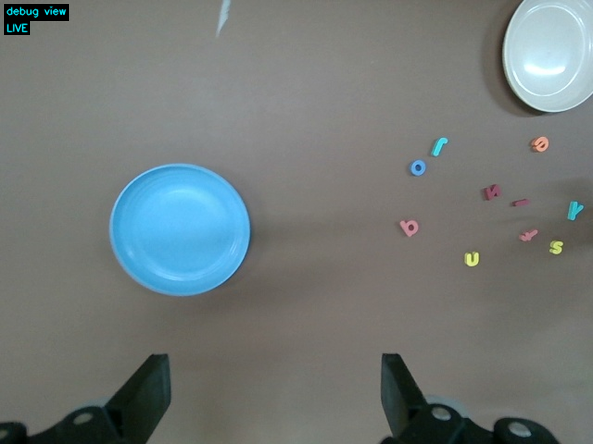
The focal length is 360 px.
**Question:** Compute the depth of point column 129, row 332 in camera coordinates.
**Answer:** Around 564 mm

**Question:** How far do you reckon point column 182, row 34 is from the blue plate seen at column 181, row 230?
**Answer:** Around 280 mm

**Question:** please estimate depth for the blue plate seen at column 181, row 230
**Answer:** Around 545 mm

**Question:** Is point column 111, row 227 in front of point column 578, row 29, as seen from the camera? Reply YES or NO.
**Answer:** YES

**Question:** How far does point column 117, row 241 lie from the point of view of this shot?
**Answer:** Around 513 mm

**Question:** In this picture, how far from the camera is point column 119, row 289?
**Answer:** Around 549 mm

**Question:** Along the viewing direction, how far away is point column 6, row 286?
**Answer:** Around 521 mm

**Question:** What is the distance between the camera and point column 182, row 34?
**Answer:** Around 500 mm

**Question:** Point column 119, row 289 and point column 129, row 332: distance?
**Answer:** Around 73 mm

